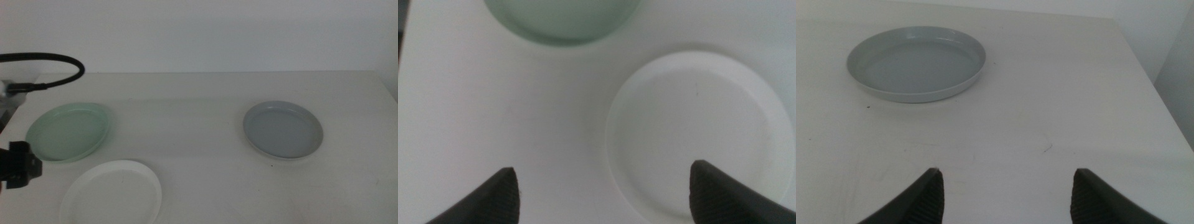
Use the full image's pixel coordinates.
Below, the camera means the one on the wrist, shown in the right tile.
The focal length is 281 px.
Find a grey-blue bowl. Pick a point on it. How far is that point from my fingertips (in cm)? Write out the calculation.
Where the fingertips would meet: at (1010, 186), depth ≈ 11.9 cm
Grey-blue bowl: at (916, 62), depth ≈ 41.2 cm
Forward = object depth - fingertip depth = 41.2 - 11.9 = 29.3 cm
Right of the fingertips ≈ -12.2 cm
Down from the fingertips ≈ -10.3 cm
Total distance = sqrt(forward^2 + right^2 + down^2) = sqrt(29.3^2 + (-12.2)^2 + (-10.3)^2) = 33.4 cm
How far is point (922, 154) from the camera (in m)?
0.289
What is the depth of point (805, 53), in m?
0.419
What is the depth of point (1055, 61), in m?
0.446
